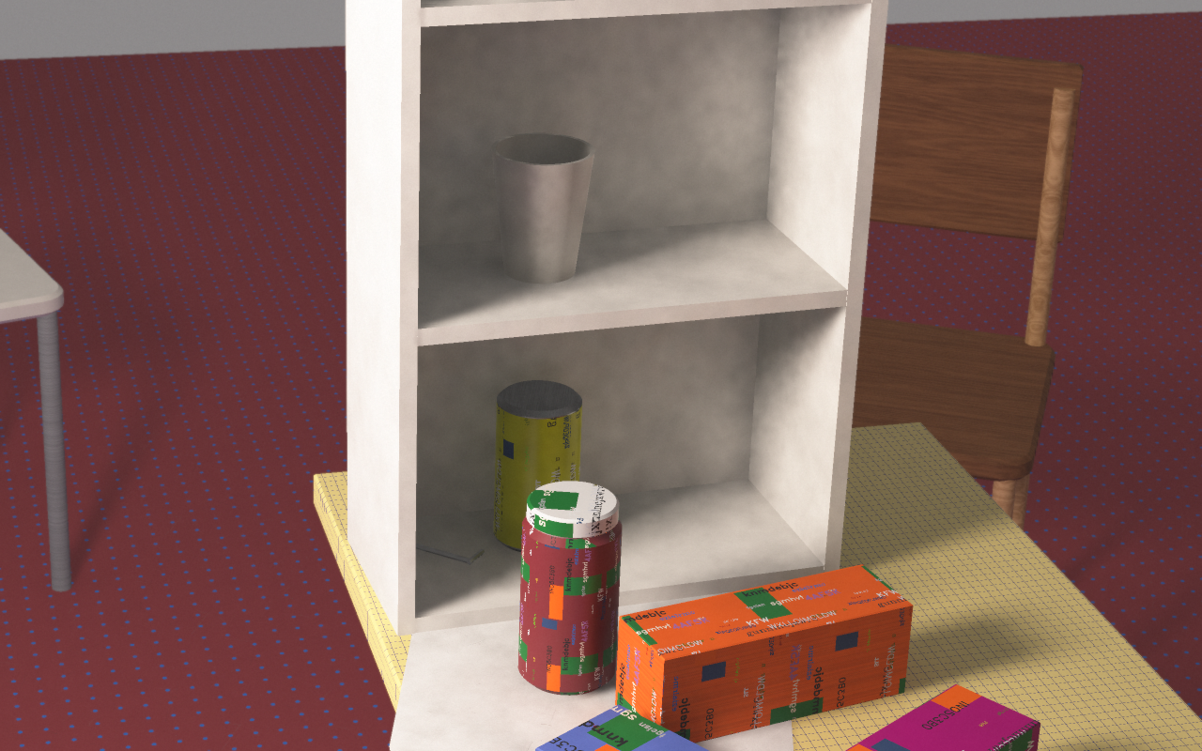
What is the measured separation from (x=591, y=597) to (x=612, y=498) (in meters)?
0.070

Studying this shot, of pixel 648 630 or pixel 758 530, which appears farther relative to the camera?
pixel 758 530

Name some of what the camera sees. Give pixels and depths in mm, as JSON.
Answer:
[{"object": "jar", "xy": [569, 588], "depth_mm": 1720}, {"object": "box", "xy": [764, 653], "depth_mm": 1707}]

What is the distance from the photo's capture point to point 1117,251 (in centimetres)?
506.7

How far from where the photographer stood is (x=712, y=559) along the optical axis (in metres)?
1.933

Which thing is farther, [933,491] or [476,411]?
[933,491]

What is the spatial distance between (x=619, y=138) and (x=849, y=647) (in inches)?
17.25

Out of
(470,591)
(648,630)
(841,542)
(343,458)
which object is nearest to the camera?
(648,630)

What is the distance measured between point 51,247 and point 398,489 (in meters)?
3.227

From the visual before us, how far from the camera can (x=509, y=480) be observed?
1.909m

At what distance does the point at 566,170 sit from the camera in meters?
1.786

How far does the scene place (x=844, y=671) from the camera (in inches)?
68.79

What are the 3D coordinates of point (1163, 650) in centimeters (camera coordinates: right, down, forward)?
(80.5, 39.3, 355.3)

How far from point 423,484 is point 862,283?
1.282 feet

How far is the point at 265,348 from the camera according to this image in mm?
4434

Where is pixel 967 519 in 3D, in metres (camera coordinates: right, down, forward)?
(0.302, 0.119, 2.044)

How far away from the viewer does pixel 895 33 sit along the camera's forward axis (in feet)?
21.420

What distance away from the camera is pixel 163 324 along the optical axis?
4519 millimetres
